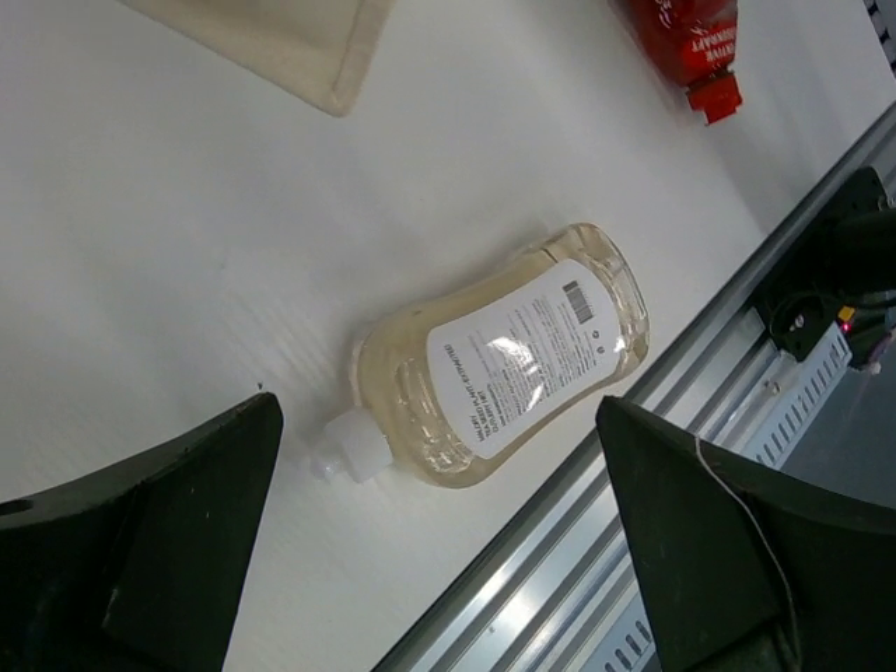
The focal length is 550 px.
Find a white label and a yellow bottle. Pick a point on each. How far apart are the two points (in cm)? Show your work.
White label: at (508, 363), depth: about 25.5 cm
Yellow bottle: at (458, 377), depth: about 24.4 cm
Difference across the image: about 2.4 cm
Depth difference = 25.5 - 24.4 = 1.1 cm
Total distance = sqrt(difference across the image^2 + depth difference^2) = sqrt(2.4^2 + 1.1^2) = 2.6 cm
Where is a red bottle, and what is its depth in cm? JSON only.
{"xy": [689, 35], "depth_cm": 34.0}
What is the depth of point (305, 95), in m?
0.27
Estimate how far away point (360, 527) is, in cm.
27.1
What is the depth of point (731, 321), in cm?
39.9
